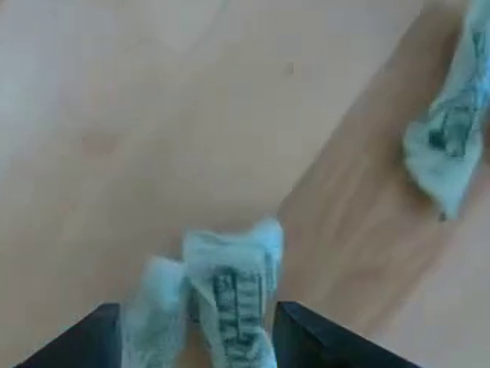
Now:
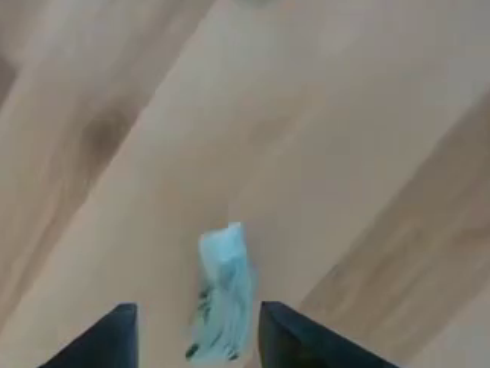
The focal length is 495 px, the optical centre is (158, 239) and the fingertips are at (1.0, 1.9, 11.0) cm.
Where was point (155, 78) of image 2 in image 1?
out of view
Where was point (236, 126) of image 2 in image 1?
[56, 135]
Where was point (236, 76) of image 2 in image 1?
[55, 70]
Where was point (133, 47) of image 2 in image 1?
out of view
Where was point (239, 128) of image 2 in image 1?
[60, 137]
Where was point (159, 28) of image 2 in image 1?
out of view
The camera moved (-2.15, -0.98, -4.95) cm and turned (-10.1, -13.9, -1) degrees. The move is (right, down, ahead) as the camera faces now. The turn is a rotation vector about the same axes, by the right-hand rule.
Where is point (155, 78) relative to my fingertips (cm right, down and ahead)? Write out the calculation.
Match in image 1: out of view, so can't triangulate
Depth by eye: about 16.8 cm
Right of the camera = (x - centre x) * depth / focal length = (155 - 158) * 16.8 / 495 = -0.1 cm
Down from the camera = (y - centre y) * depth / focal length = (78 - 239) * 16.8 / 495 = -5.5 cm
Offset = (right, down, depth) - fingertips = (-0.1, -5.5, 16.8) - (1.0, 1.9, 11.0) = (-1.1, -7.4, 5.8) cm
Would the fingertips close on that exact spot? no
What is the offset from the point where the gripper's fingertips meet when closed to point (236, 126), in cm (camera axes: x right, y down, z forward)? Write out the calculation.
Match in image 1: (56, 135)
Lens distortion: small
Corrected for the turn = (56, 135) rotated by (10.1, 13.9, 1) degrees = (178, 41)
Shift in y = 41 - 126 = -85 px
Pixels from centre = 41 - 239 = -198 px
Depth = (focal length * move down - pixels from centre * move ahead) / shift = (495 * (-0.98) - (-198) * (-4.95)) / (-85) = (-485.1 - 980.1) / (-85) = -1465.2 / (-85) = 17.2 cm
Right of the camera = (x - centre x) * depth / focal length = (236 - 158) * 17.2 / 495 = 2.7 cm
Down from the camera = (y - centre y) * depth / focal length = (126 - 239) * 17.2 / 495 = -3.9 cm
Offset = (right, down, depth) - fingertips = (2.7, -3.9, 17.2) - (1.0, 1.9, 11.0) = (1.7, -5.8, 6.2) cm
Would the fingertips close on that exact spot? no
